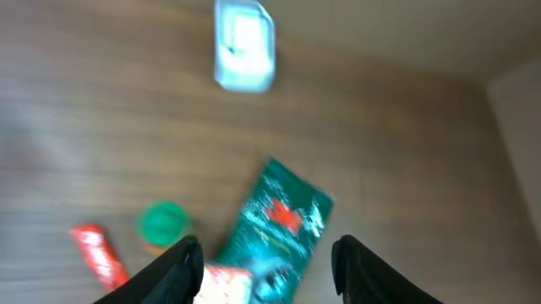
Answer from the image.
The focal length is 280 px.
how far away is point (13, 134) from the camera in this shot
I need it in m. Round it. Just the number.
0.37
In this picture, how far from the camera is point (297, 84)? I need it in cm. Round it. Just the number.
56
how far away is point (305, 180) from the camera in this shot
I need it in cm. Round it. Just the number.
49
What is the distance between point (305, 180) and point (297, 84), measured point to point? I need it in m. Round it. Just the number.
0.20
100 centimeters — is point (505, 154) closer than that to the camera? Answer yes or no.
yes
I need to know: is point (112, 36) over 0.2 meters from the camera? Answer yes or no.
yes
